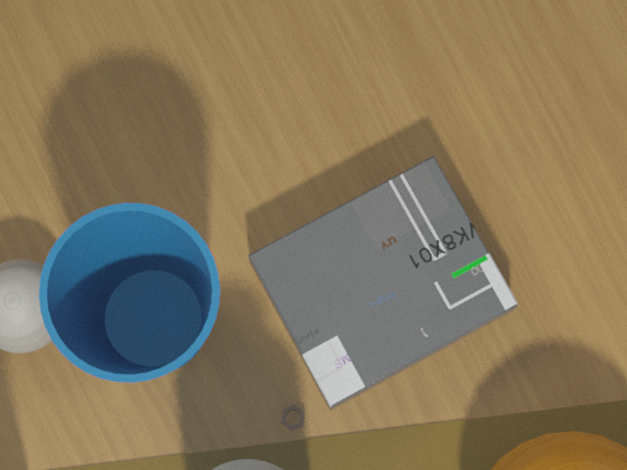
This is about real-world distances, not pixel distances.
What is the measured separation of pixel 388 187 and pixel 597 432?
0.139 metres

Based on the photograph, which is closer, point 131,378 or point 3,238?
point 131,378

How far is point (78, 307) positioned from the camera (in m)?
0.681

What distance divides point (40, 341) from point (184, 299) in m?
0.066

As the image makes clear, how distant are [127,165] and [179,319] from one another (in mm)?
73

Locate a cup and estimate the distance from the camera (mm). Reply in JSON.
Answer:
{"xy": [129, 293], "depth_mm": 727}

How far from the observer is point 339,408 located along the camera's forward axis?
28.49 inches

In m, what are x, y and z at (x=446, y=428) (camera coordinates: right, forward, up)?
(0.057, 0.721, -0.083)

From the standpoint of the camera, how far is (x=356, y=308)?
0.702 meters

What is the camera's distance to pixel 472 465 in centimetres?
71.9

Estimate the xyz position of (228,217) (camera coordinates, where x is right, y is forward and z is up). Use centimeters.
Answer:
(-3.7, 73.7, 0.8)

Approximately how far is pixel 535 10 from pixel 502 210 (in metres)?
0.092

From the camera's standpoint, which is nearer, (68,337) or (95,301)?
(68,337)

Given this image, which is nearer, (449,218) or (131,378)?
(131,378)

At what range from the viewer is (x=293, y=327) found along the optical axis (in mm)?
701

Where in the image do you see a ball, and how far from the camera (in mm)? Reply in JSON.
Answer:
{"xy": [21, 307], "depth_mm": 691}

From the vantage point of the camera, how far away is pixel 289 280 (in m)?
0.704

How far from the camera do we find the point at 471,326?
0.701m

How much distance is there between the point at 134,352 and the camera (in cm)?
72.4
